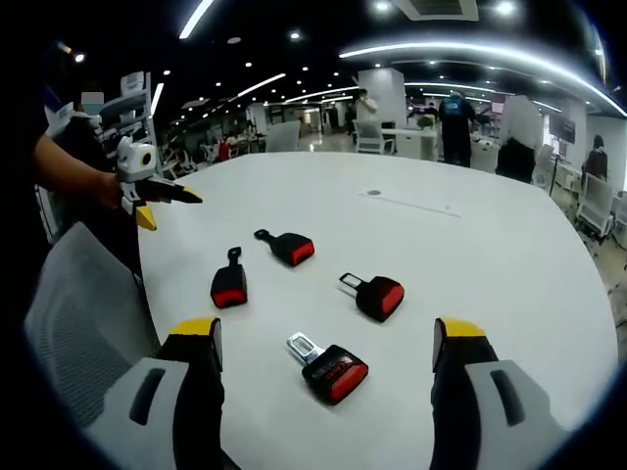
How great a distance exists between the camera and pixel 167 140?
5032mm

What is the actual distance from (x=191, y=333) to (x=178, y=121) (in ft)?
25.603

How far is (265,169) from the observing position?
1.104 meters

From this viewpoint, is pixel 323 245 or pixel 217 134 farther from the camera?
pixel 217 134

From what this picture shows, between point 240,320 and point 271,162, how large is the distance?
48.91 inches

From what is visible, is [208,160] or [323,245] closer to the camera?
[323,245]

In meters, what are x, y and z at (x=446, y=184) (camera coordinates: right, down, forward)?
(0.475, -0.175, 0.662)

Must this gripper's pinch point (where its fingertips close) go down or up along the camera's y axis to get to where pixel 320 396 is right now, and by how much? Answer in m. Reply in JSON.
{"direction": "down", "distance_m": 0.098}

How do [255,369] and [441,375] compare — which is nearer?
[441,375]

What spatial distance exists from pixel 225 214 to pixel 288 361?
508 mm

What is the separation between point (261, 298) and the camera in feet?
0.935

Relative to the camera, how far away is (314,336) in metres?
0.223

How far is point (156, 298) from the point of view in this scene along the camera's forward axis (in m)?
0.282

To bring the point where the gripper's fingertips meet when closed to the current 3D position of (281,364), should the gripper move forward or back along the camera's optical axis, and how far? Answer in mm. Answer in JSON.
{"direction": "forward", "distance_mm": 65}

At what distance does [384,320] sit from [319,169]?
82.8 centimetres

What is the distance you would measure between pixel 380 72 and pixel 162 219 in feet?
19.037

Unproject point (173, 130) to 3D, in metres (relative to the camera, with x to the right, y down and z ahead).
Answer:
(-4.921, -3.385, 5.081)

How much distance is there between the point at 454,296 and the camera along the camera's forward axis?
240 mm

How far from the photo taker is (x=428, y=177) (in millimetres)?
735

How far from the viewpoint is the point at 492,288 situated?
0.762ft

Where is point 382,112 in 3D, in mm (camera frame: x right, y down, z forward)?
(1620, -3079, 4553)

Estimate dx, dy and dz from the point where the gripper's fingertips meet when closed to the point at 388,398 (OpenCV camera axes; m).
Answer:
(0.062, 0.100, 0.018)

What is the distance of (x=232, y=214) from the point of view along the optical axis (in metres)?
0.582

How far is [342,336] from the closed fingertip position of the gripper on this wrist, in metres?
0.114

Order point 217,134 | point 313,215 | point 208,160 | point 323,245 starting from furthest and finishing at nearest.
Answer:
1. point 217,134
2. point 208,160
3. point 313,215
4. point 323,245

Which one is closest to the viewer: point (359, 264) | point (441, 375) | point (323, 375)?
point (441, 375)

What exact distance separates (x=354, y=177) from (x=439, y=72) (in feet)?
20.584
